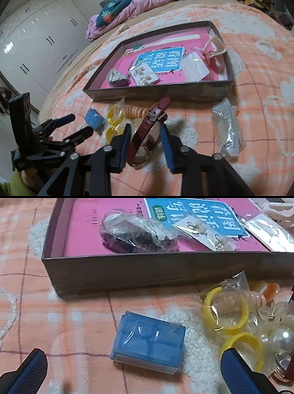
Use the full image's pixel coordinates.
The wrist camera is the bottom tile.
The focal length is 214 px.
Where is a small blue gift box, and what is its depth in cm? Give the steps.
Position in the image: (149, 346)
Opposite edges: (116, 335), (183, 351)
Span in the image = sqrt((183 - 116)^2 + (351 - 335)^2) = 69 px
Physical span: about 4.3 cm
Distance from the camera = focal length * physical span / span in the image = 214 * 4.3 / 69 = 13.3 cm
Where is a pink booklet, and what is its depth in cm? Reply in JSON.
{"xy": [84, 225], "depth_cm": 23.0}
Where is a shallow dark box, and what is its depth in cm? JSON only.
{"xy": [168, 273], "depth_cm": 16.5}
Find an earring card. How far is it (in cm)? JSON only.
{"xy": [206, 235], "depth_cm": 20.5}
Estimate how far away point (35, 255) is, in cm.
20.3
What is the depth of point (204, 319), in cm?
14.9
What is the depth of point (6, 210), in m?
0.26
